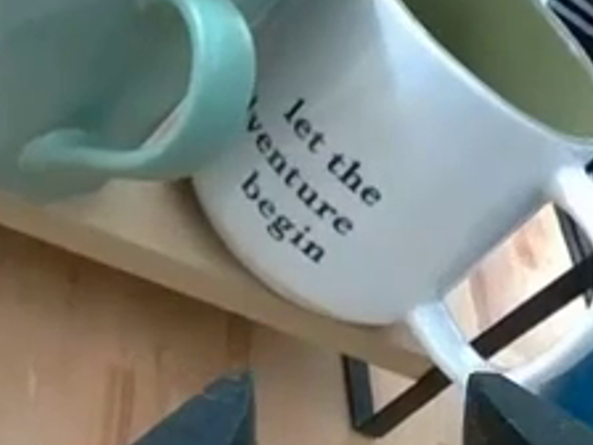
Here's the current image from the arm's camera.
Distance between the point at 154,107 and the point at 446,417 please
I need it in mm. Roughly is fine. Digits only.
203

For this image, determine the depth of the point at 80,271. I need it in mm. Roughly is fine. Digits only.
278

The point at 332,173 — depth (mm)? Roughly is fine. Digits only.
210

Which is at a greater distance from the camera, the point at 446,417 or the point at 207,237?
point at 446,417

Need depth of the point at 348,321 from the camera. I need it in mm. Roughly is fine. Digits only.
253

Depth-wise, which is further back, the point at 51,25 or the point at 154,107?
point at 154,107

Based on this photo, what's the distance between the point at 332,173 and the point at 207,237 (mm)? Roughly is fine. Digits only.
52

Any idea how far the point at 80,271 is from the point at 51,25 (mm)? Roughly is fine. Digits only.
122

